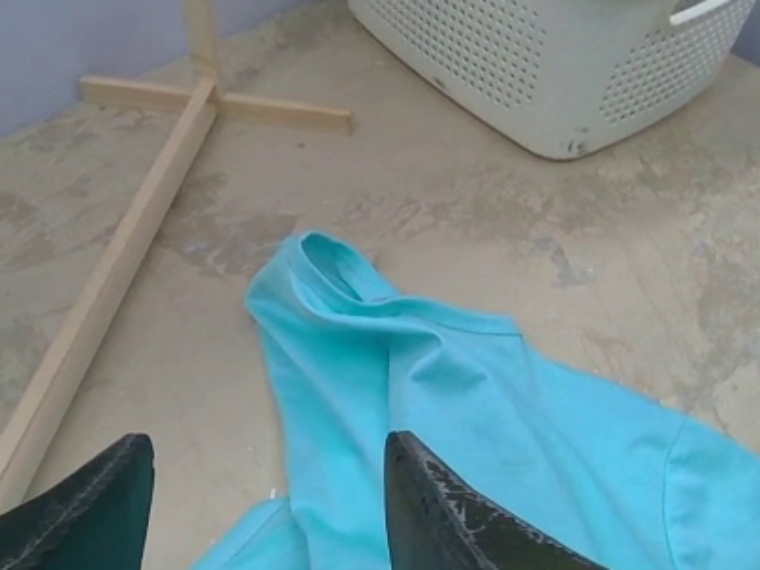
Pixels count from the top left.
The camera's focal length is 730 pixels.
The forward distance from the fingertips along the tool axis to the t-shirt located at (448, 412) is 16.7 centimeters.
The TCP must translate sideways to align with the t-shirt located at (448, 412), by 9.1 centimeters right.
